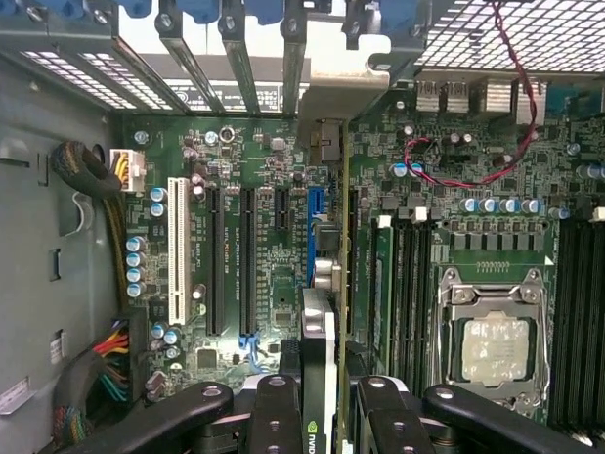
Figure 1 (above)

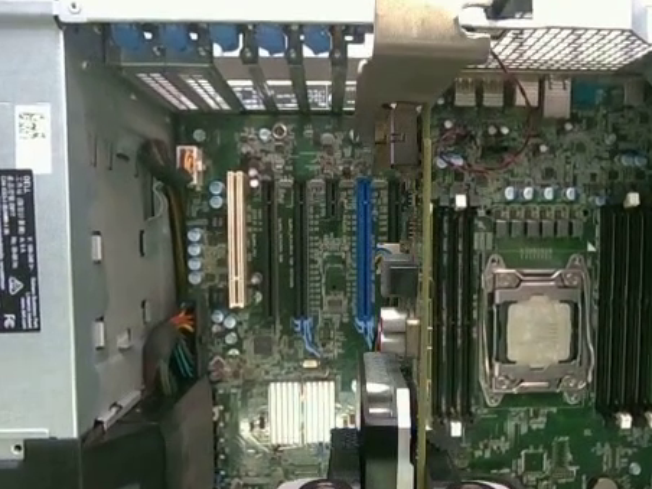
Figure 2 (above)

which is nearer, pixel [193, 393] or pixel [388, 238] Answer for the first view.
Going with pixel [193, 393].
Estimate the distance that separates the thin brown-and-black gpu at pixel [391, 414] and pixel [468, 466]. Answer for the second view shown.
Estimated: 28.7 cm.
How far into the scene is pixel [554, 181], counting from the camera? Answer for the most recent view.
It's 37.1 cm away.
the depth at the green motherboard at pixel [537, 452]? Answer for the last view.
Around 37.5 cm.
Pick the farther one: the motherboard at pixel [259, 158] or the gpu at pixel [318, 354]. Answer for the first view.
The motherboard is further.
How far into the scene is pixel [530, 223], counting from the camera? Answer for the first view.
It's roughly 24.5 cm from the lens.
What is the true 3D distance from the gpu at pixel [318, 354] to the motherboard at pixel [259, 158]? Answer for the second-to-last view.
The distance is about 14.3 cm.
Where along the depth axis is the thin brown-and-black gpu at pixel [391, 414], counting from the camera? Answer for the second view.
Estimated at 12.4 cm.
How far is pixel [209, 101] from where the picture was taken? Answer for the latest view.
The depth is 34.1 cm.
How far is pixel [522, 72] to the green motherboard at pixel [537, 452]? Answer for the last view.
Just about 25.0 cm.
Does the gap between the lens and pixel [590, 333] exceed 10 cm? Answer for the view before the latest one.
yes
